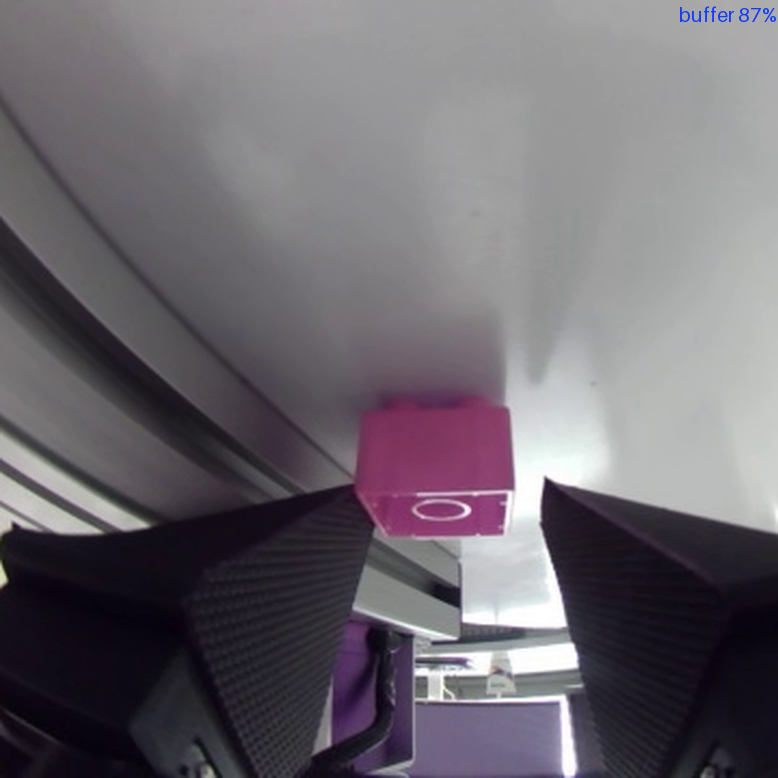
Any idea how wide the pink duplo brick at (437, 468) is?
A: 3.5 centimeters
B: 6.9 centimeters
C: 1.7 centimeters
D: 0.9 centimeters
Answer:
A
